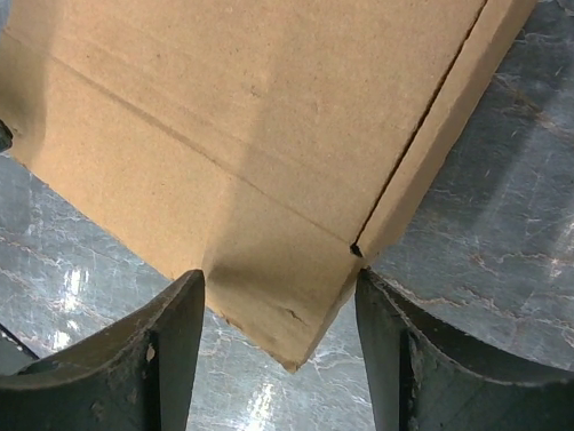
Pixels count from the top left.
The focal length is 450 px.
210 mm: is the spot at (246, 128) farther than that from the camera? no
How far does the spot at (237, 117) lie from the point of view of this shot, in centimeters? Roughly 13.8 cm.
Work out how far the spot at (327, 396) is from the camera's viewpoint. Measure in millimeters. It's about 198 mm away.
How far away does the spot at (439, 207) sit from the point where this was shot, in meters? Roughly 0.167 m.
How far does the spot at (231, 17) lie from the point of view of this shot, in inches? 5.3 in from the camera.
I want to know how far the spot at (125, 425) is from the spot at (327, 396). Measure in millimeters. Around 140 mm.
